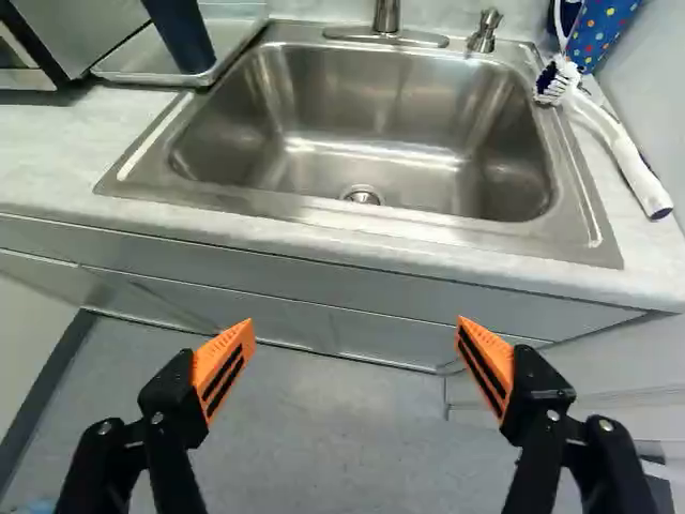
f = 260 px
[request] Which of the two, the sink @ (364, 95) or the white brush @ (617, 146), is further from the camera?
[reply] The farther one is the sink.
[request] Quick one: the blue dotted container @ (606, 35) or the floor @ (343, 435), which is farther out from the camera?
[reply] The floor is further away.
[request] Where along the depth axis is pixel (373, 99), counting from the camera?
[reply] Approximately 55.7 centimetres.
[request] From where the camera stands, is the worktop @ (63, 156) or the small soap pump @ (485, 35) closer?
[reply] The worktop, by the look of it.
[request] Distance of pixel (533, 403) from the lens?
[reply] 10.8 centimetres from the camera.
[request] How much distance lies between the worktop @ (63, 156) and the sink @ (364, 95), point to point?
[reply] It's about 53.0 centimetres.
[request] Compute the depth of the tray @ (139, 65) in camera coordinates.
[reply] It's roughly 43.7 centimetres from the lens.
